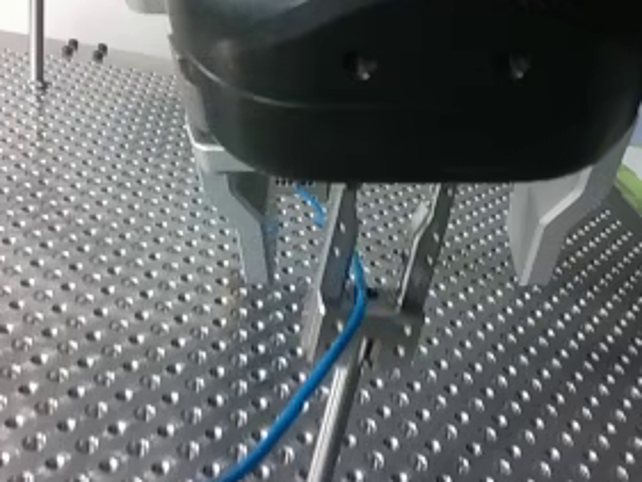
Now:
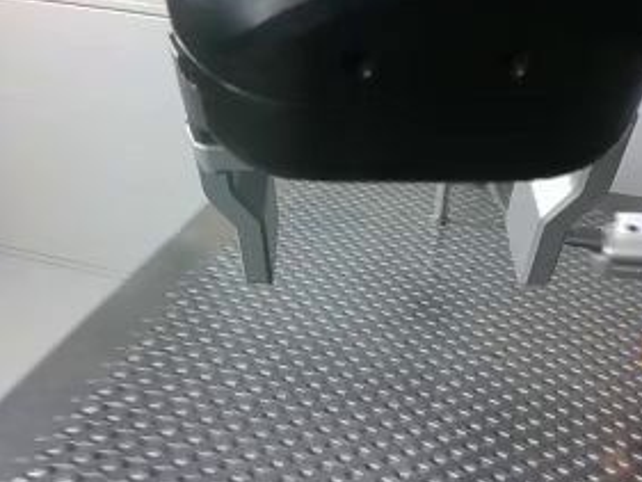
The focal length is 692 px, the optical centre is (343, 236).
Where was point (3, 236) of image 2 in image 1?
out of view
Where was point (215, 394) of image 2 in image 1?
out of view
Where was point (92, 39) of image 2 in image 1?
out of view
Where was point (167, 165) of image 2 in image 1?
out of view
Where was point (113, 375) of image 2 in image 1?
out of view
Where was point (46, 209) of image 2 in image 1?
out of view
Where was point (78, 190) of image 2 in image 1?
out of view
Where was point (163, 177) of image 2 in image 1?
out of view
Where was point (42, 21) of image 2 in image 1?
out of view
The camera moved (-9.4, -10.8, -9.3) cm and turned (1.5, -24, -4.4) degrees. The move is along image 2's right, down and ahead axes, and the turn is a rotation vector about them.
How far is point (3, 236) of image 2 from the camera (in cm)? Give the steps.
In image 1: out of view, so can't triangulate
Depth: about 187.9 cm
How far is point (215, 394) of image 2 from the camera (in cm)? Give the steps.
In image 1: out of view, so can't triangulate
Depth: about 50.9 cm
